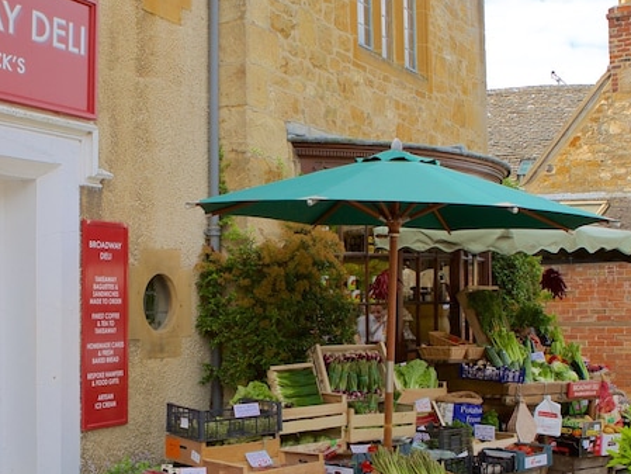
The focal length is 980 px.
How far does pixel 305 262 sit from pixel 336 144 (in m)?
1.50

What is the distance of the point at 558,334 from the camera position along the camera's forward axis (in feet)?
38.3

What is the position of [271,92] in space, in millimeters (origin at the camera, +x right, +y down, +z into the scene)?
(-393, -1280, 8707)

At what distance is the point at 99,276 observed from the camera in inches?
276

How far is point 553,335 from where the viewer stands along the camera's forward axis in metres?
11.5

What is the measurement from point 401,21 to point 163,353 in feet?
17.7

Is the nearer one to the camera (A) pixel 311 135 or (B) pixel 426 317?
(A) pixel 311 135

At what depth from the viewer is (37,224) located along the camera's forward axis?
6.66 metres

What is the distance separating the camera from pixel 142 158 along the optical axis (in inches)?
296

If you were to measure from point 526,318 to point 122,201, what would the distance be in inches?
226

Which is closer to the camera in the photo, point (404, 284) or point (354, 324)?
point (354, 324)

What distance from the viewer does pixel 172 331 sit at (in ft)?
25.3

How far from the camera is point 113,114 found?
7238 millimetres

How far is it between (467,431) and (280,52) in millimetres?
3696

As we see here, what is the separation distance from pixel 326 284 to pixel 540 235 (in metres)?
2.50

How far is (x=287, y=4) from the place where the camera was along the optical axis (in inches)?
356

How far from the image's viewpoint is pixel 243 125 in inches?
328

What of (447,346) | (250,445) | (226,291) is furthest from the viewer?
(447,346)

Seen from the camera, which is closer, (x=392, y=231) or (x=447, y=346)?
(x=392, y=231)

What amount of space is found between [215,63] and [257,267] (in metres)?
1.76

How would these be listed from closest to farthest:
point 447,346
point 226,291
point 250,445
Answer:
point 250,445, point 226,291, point 447,346

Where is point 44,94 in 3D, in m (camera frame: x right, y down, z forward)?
(-1.85, -0.97, 6.59)

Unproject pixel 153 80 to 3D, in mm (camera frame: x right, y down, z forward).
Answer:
(-1277, -1231, 7674)
